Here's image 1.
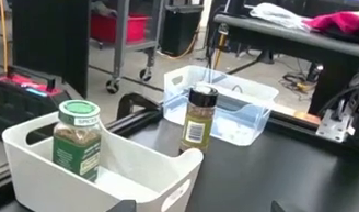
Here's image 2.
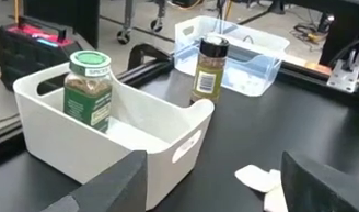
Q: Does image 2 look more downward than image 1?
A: yes
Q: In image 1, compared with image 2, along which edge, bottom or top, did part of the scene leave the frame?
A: bottom
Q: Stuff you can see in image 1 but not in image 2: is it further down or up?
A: up
